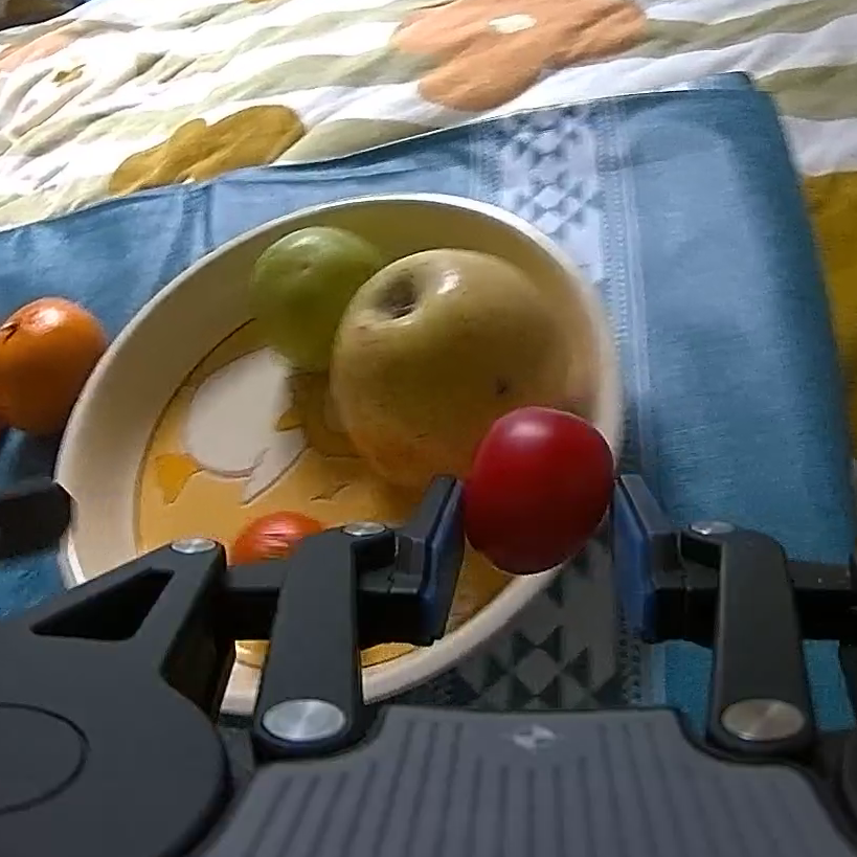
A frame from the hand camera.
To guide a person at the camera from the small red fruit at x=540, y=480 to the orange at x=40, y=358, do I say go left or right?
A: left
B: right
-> A
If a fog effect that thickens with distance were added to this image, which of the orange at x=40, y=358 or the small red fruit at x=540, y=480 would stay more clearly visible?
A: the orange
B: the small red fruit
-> B
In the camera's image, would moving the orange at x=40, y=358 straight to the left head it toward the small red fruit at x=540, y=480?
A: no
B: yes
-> A
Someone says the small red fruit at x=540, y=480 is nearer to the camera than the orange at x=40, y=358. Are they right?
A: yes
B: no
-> A
